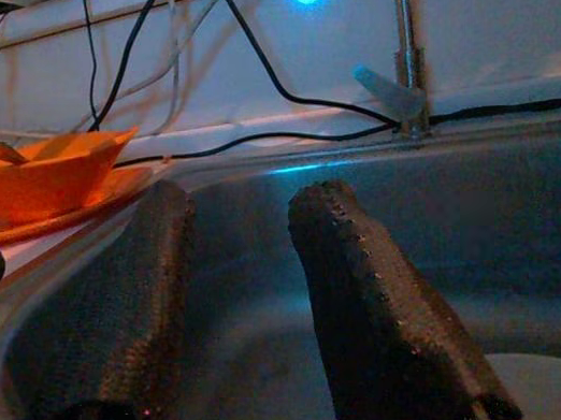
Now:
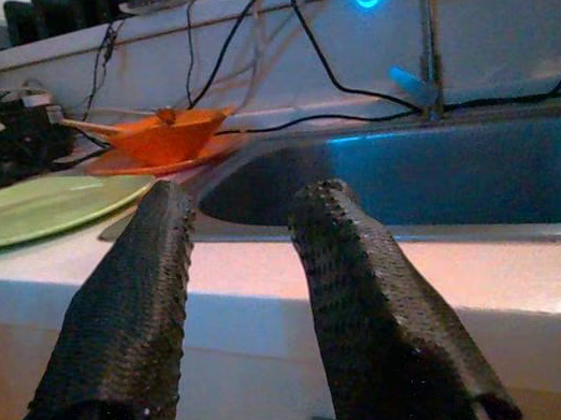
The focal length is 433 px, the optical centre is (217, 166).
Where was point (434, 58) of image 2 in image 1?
[415, 53]
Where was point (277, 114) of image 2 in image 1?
[212, 133]
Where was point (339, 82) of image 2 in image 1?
[287, 89]
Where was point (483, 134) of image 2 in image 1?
[489, 158]
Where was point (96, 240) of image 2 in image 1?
out of view
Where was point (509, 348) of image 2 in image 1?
out of view
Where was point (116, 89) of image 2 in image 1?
[6, 105]
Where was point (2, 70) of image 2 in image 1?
out of view
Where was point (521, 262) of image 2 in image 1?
out of view
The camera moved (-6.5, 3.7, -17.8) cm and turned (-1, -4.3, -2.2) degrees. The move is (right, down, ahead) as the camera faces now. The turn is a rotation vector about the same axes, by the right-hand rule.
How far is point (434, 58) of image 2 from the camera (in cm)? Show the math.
Match in image 1: (415, 53)
Lens distortion: small
With the camera's turn undone = (415, 53) rotated by (1, 4.3, 2.2) degrees = (461, 49)
Disparity in x = 461 - 434 = 27 px
Pixels from centre = 461 - 217 = 244 px
Depth = (focal length · move right - pixels from centre · move ahead) / disparity = (433 · (-6.5) - 244 · (-17.8)) / 27 = (-2814.5 - (-4343.2)) / 27 = 1528.7 / 27 = 56.6 cm
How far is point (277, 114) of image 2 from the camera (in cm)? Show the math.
Match in image 1: (212, 133)
Lens distortion: small
With the camera's turn undone = (212, 133) rotated by (1, 4.3, 2.2) degrees = (246, 126)
Disparity in x = 246 - 277 = -31 px
Pixels from centre = 246 - 217 = 29 px
Depth = (focal length · move right - pixels from centre · move ahead) / disparity = (433 · (-6.5) - 29 · (-17.8)) / (-31) = (-2814.5 - (-516.2)) / (-31) = -2298.3 / (-31) = 74.1 cm
